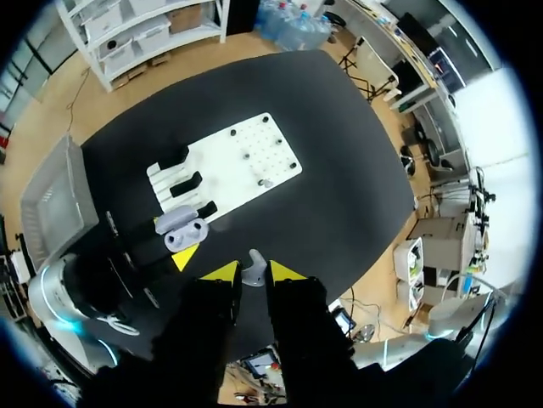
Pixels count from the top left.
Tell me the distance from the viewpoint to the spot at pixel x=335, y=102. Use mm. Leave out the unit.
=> 431
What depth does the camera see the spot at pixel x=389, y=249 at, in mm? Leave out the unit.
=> 1241
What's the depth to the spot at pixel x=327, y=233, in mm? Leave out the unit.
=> 383
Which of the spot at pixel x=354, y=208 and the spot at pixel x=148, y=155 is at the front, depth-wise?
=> spot at pixel x=148, y=155
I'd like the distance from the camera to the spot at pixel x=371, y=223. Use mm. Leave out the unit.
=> 413
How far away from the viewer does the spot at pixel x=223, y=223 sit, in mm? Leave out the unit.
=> 341
